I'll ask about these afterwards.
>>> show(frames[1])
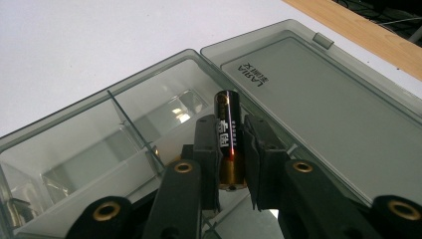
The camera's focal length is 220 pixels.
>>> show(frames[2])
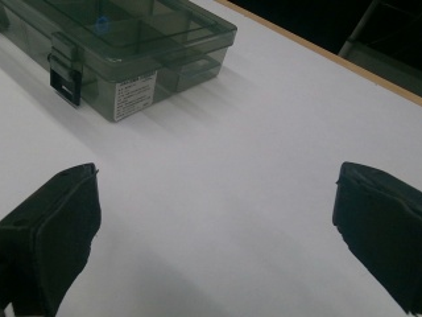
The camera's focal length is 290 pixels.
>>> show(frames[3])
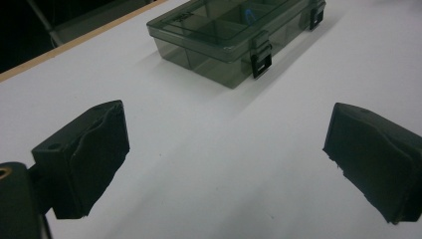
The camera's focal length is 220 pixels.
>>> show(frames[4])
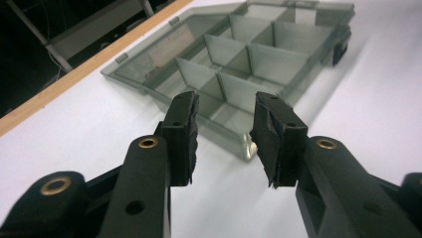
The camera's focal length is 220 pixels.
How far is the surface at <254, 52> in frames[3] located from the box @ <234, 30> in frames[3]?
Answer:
3.2 centimeters.
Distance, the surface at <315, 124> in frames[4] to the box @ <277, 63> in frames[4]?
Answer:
6.8 centimeters.
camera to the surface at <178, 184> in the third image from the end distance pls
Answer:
16.9 centimeters.
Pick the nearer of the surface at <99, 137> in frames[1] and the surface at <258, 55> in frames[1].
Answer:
The surface at <99, 137> in frames[1].
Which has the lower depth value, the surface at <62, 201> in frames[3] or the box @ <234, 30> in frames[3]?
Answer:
The surface at <62, 201> in frames[3].
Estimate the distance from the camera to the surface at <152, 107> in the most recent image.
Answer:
25.9 centimeters.
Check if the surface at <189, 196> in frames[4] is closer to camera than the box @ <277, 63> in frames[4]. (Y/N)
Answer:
Y.
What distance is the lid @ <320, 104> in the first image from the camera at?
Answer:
18.4 centimeters.
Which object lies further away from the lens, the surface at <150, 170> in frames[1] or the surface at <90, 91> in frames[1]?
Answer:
The surface at <90, 91> in frames[1].
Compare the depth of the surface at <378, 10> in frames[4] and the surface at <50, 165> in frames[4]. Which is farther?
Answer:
The surface at <378, 10> in frames[4].
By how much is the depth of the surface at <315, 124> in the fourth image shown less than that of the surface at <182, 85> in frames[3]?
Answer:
4.8 centimeters.
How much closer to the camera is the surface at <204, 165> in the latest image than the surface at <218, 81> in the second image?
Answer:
7.5 centimeters.
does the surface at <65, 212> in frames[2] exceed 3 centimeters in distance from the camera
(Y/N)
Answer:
Y.
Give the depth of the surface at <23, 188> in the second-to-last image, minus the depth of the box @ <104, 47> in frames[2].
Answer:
-10.9 centimeters.
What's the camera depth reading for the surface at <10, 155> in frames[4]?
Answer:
26.6 centimeters.
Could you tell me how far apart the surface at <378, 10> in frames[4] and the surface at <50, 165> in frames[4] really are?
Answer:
44.2 centimeters.
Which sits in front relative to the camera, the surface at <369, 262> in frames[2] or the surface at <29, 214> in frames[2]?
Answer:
The surface at <29, 214> in frames[2].
